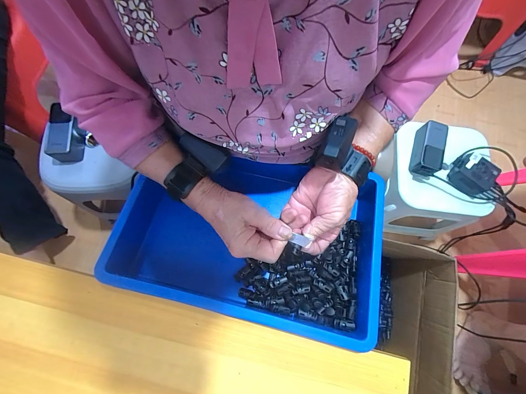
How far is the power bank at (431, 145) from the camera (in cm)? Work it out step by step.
Edge pixels: (434, 120), (424, 176)
Real size: about 14.5 cm
Apparent size = sqrt((434 - 424)^2 + (176 - 120)^2) = 57 px
Focal length: about 240 px
Distance = focal length * real size / apparent size = 240 * 14.5 / 57 = 61.1 cm
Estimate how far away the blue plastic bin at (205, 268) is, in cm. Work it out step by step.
Edge pixels: (106, 241), (381, 274)
Real size: about 42.9 cm
Apparent size = sqrt((381 - 106)^2 + (274 - 241)^2) = 277 px
Distance = focal length * real size / apparent size = 240 * 42.9 / 277 = 37.2 cm
